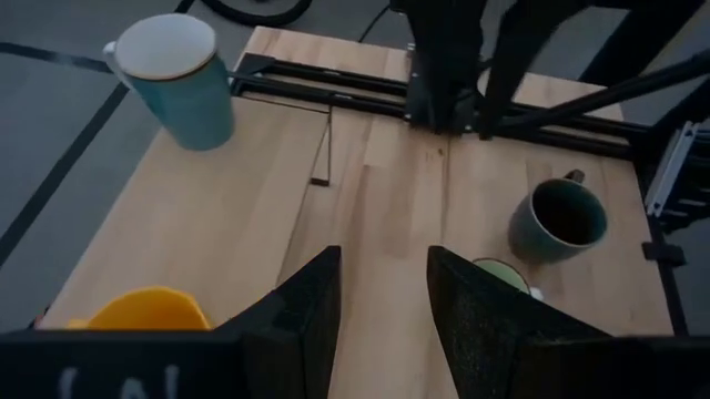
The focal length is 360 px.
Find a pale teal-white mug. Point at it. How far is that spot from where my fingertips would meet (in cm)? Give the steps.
Where the fingertips would meet: pixel (390, 266), depth ~ 11.0 cm
Pale teal-white mug: pixel (163, 61), depth ~ 32.4 cm
Ahead = object depth - fingertip depth = 32.4 - 11.0 = 21.4 cm
Right of the fingertips ~ -18.7 cm
Down from the fingertips ~ -14.8 cm
Total distance = sqrt(ahead**2 + right**2 + down**2) = sqrt(21.4**2 + (-18.7)**2 + (-14.8)**2) = 32.0 cm
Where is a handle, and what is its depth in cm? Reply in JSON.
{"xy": [109, 49], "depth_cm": 35.7}
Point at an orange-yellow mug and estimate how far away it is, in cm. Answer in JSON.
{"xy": [153, 308], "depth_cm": 25.4}
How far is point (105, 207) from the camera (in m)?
1.46
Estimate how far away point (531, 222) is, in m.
0.45
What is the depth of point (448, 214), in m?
0.57
